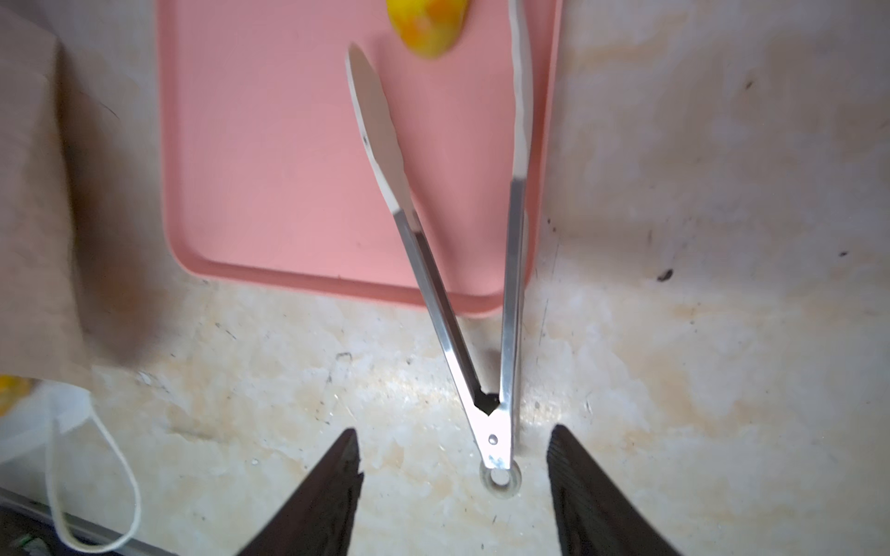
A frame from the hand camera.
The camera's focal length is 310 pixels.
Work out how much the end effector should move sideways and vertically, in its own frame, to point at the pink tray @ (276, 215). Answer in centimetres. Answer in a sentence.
To line the gripper up with the pink tray @ (276, 215) in its own frame, it should move 12.0 cm left and 2.2 cm up.
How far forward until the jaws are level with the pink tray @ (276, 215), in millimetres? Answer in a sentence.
In the gripper's forward direction, the gap from the tips to the pink tray @ (276, 215) measures 152 mm.
